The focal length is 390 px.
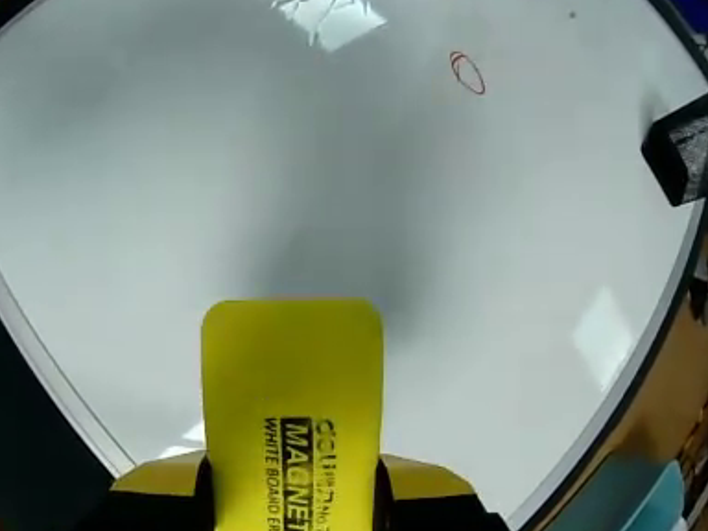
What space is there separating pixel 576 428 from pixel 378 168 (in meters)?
0.230

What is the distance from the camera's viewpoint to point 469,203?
0.781 ft

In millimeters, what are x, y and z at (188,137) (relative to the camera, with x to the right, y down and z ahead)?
(-96, -78, 209)

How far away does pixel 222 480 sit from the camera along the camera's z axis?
0.285ft

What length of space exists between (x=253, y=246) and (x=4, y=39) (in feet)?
1.008

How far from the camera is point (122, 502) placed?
6.4cm

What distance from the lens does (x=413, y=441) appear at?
0.685 ft

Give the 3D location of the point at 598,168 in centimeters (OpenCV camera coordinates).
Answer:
(20.7, -8.2, 27.2)

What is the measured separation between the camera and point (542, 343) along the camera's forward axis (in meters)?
0.236

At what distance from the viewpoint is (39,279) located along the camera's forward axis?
177 millimetres

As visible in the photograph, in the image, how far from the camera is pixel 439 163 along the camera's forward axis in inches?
9.37

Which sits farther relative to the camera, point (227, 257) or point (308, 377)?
point (227, 257)

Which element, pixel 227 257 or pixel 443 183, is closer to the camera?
pixel 227 257

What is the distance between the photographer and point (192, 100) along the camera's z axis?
0.698 feet

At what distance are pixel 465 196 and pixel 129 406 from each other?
0.236m

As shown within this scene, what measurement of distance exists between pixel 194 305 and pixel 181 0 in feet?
0.756

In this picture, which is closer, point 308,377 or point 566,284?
point 308,377

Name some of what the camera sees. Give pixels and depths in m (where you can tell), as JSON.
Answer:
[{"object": "black mesh holder", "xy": [690, 148]}, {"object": "whiteboard", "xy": [155, 153], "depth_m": 0.203}, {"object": "yellow eraser", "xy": [290, 393], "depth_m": 0.093}]
